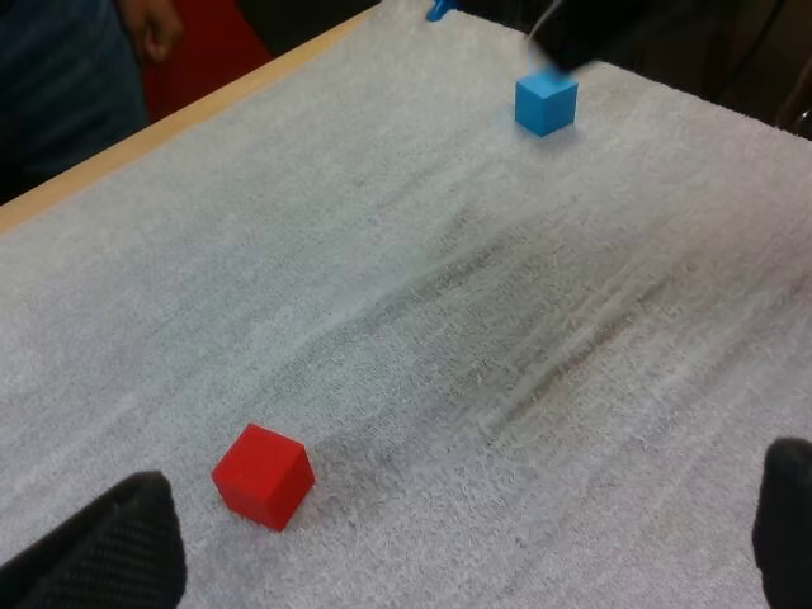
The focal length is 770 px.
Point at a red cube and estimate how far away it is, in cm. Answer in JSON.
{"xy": [264, 476], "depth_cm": 43.6}
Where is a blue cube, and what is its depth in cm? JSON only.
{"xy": [546, 103], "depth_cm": 68.1}
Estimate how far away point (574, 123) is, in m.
0.71
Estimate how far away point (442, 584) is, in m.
0.43
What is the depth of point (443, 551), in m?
0.44
